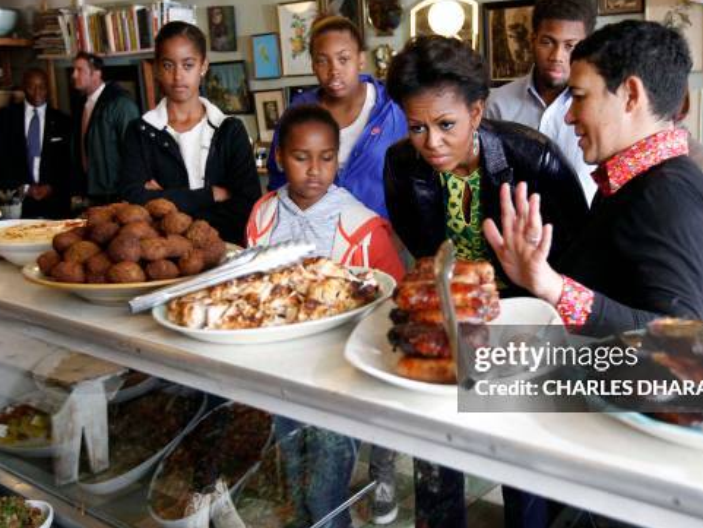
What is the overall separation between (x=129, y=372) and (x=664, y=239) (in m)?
1.25

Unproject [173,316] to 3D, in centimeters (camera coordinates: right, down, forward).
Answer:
(-33, 10, 139)

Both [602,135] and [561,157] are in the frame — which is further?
[561,157]

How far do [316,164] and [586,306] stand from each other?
52.7 inches

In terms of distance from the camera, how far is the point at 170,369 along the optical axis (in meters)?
1.39

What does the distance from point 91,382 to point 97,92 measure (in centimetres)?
456

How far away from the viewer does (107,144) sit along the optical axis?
5576 mm

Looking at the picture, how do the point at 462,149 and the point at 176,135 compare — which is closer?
the point at 462,149

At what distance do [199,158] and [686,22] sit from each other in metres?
2.79

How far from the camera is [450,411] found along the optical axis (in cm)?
102

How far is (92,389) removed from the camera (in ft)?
6.89

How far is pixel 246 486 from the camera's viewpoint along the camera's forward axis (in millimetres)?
1818

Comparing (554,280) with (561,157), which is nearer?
(554,280)

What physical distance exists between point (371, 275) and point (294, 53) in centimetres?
452

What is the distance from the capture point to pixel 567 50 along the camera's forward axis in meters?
2.95

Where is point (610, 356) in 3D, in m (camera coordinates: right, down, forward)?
(0.36, 0.13, 1.03)

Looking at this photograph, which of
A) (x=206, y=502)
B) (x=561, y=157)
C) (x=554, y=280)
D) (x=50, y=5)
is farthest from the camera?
(x=50, y=5)

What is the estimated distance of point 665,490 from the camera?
815 millimetres

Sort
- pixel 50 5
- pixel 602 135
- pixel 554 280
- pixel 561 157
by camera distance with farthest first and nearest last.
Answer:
pixel 50 5 > pixel 561 157 > pixel 602 135 > pixel 554 280

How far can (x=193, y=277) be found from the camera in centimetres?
160

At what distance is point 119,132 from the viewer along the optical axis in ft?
18.1

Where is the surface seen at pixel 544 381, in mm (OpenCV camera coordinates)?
(277, 168, 1052)

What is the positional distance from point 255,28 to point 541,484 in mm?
5571
